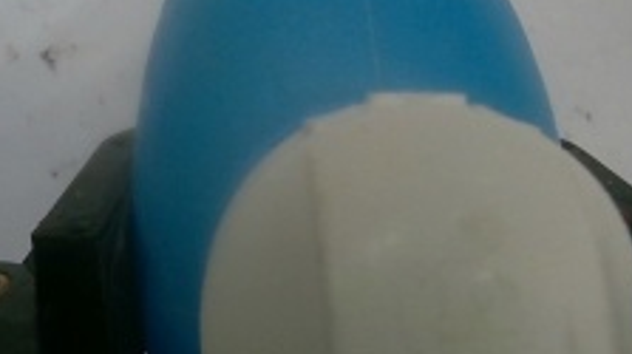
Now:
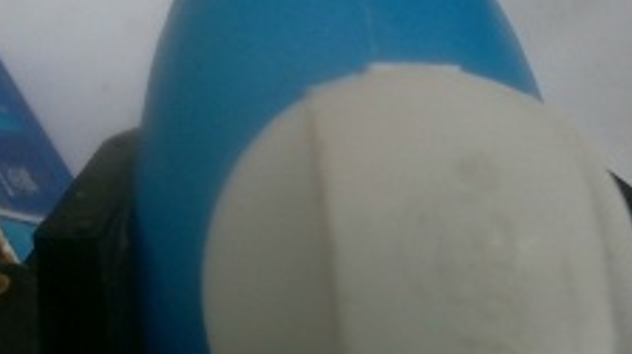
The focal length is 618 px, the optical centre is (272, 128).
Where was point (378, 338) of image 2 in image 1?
moved
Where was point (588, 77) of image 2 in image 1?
out of view
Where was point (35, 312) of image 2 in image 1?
on the gripper
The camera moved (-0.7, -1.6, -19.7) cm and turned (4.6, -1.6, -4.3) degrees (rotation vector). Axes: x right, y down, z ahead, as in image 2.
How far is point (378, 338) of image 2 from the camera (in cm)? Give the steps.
In image 1: it moved, so can't triangulate
Depth by eye ≈ 5.2 cm
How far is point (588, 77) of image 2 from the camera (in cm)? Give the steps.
In image 1: out of view, so can't triangulate
Depth by eye ≈ 43.7 cm
